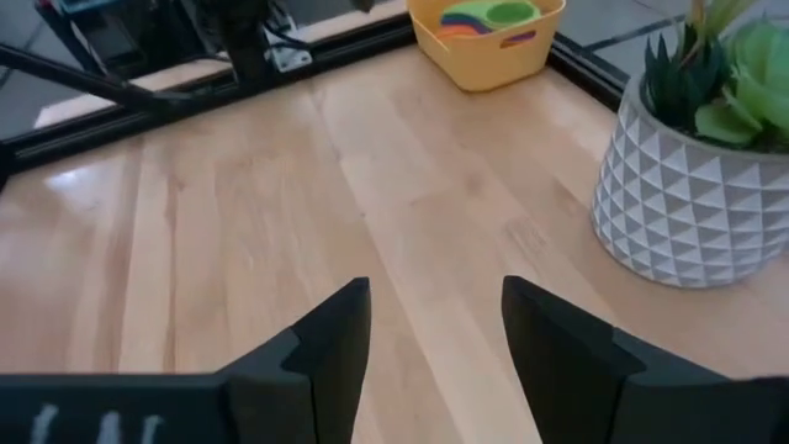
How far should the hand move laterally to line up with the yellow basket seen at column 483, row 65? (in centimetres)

Right 9.1 cm.

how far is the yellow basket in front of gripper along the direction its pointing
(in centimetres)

40.3 cm.

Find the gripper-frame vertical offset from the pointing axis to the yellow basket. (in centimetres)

Up 6.6 cm.

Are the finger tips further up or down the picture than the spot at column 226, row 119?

Down.

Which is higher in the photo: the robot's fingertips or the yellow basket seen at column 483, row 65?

The yellow basket seen at column 483, row 65.

